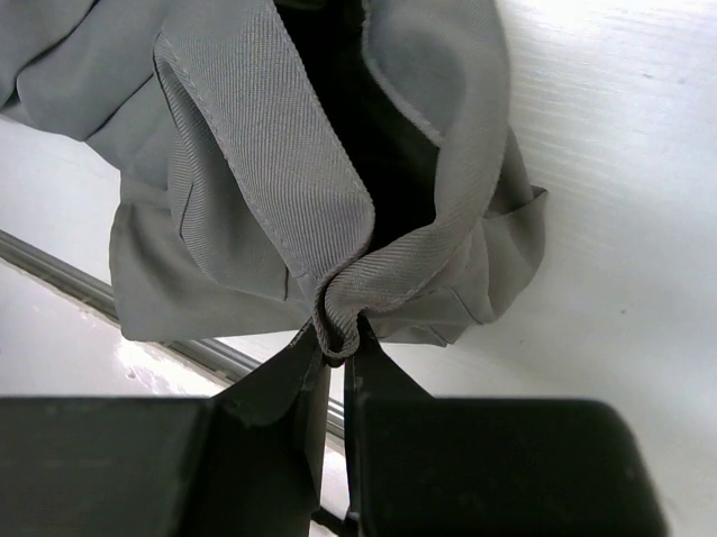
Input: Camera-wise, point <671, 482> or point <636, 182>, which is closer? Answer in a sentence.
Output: Point <636, 182> is closest.
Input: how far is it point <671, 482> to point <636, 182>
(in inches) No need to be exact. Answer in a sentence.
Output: I'd say 6 in.
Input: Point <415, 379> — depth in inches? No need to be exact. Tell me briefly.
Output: Approximately 11 in.
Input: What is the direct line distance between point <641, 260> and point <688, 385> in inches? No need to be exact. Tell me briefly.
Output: Estimated: 3 in.
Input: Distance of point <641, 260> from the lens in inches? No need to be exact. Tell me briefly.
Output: About 8 in from the camera.
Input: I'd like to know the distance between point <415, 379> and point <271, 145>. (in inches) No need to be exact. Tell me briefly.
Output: Best guess: 7 in.
